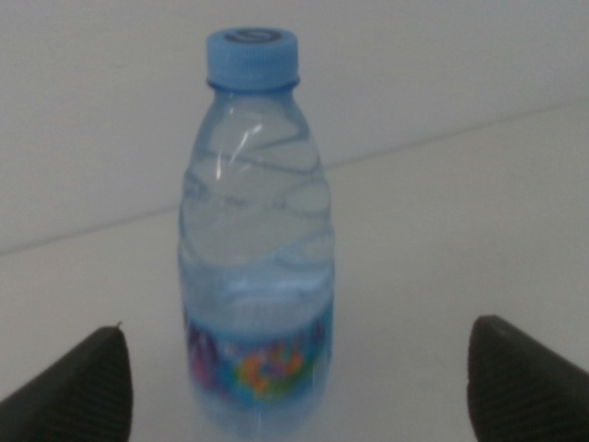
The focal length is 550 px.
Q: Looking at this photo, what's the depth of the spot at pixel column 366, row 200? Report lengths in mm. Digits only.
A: 441
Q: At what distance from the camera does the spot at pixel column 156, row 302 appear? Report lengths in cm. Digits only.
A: 31.8
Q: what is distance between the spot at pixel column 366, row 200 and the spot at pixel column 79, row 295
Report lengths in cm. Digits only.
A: 22.6
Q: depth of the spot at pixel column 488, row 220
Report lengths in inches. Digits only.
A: 16.6
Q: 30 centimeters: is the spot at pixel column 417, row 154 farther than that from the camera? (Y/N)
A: Y
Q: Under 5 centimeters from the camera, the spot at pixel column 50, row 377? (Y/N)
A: N
